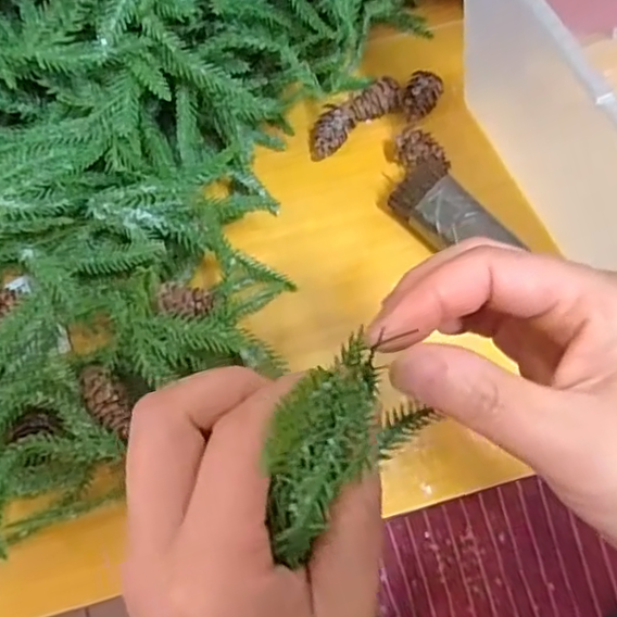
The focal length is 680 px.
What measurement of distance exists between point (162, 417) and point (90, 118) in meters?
0.239

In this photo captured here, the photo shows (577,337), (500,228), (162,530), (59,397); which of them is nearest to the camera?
(162,530)

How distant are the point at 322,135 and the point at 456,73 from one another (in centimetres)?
10.3

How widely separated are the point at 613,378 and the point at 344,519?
0.268 ft

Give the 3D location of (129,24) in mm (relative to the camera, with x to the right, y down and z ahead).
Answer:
(-87, -137, 319)

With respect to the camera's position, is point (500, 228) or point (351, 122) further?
point (351, 122)

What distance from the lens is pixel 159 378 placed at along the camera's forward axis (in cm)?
32.1

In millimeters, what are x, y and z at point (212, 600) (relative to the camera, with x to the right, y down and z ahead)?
(-22, 67, 161)

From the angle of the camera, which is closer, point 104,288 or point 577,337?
point 577,337

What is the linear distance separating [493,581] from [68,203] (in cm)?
31.2

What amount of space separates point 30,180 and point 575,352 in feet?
0.910

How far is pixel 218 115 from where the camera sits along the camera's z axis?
0.394 m

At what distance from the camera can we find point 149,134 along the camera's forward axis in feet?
1.188

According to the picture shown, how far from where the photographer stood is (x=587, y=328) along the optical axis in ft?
0.626

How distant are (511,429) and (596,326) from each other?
0.038 meters

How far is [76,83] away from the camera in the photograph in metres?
0.362

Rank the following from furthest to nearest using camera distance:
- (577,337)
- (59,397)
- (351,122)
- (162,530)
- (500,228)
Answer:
1. (351,122)
2. (500,228)
3. (59,397)
4. (577,337)
5. (162,530)

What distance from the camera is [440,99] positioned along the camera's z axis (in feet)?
1.463

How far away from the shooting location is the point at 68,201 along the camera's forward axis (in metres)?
0.358

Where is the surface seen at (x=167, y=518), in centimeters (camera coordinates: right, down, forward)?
(-3.5, 5.2, 17.3)

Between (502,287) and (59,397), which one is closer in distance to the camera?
(502,287)

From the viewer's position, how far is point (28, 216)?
0.347 meters

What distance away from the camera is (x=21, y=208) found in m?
0.343
